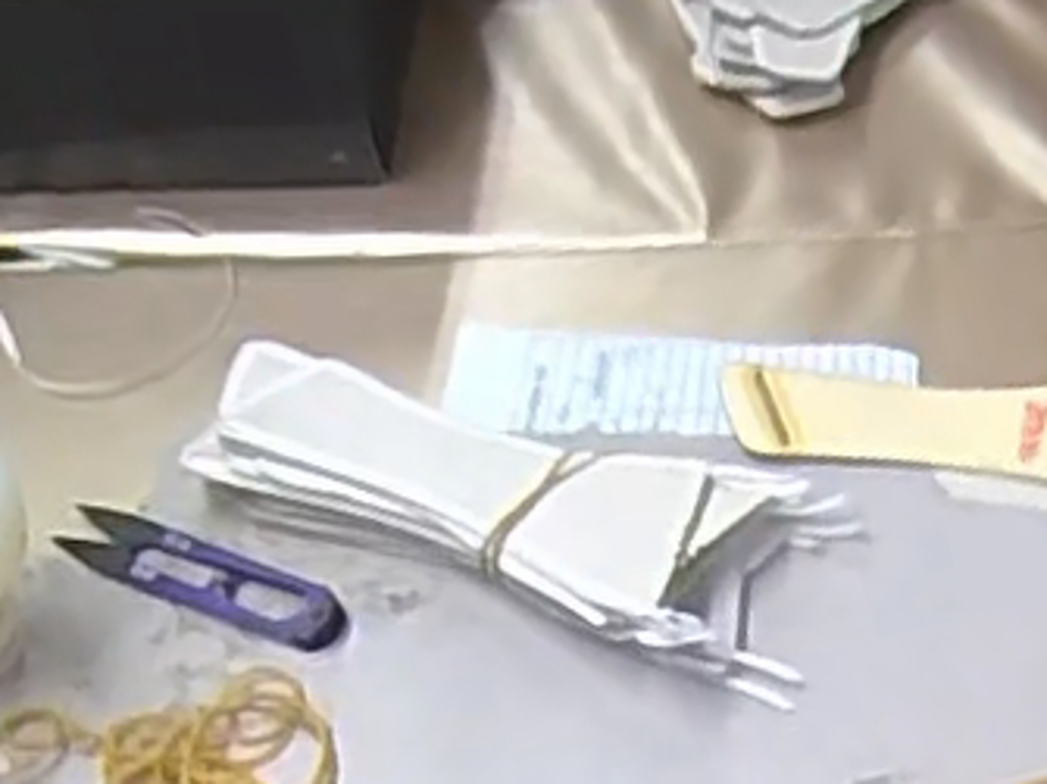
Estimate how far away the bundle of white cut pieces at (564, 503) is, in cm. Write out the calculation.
Edges: (195, 441), (806, 682)
Real size ≈ 19.0 cm
Apparent size = sqrt((806 - 195)^2 + (682 - 441)^2) = 657 px
Focal length ≈ 1910 px
Distance from the camera = focal length * real size / apparent size = 1910 * 19.0 / 657 = 55.2 cm
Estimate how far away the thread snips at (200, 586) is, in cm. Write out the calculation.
Edges: (65, 535), (339, 640)
Real size ≈ 8.6 cm
Apparent size = sqrt((339 - 65)^2 + (640 - 535)^2) = 293 px
Distance from the camera = focal length * real size / apparent size = 1910 * 8.6 / 293 = 56.1 cm
